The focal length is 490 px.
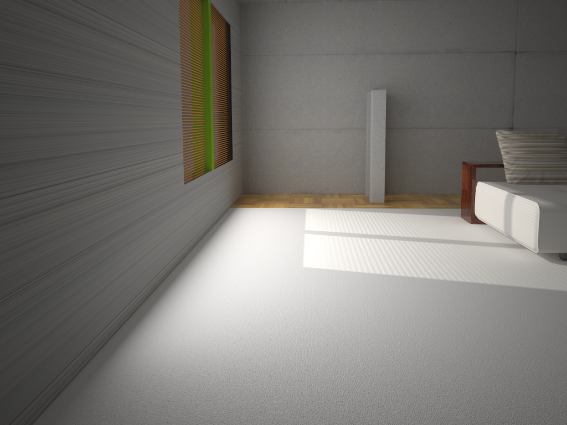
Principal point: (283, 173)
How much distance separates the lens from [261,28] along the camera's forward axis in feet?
26.4

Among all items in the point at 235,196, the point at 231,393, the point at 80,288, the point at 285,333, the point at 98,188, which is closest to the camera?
the point at 231,393

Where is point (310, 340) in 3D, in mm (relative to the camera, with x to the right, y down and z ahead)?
(156, 951, 2781)

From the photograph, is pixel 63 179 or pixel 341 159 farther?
pixel 341 159

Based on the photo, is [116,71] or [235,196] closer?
[116,71]

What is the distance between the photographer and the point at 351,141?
26.8ft

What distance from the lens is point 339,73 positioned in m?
8.06

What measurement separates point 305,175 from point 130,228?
533 centimetres

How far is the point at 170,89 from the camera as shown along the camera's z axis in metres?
4.03

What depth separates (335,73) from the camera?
807 cm

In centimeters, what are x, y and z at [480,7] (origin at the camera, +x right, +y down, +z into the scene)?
(316, -266, 783)

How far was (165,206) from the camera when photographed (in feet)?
12.7

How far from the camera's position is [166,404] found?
2.17 metres

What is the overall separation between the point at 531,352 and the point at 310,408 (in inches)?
51.8

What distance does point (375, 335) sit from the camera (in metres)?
2.85

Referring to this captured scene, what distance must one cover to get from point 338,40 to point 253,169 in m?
2.55

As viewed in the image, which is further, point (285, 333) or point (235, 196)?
point (235, 196)

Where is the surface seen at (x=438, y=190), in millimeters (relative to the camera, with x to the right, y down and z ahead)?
(2587, 289, 8182)

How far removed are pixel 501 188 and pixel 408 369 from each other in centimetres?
325

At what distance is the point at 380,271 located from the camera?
13.2 feet

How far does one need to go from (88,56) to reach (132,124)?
0.69 m

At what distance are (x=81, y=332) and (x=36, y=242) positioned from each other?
652mm

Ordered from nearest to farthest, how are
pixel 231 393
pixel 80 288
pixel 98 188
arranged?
1. pixel 231 393
2. pixel 80 288
3. pixel 98 188
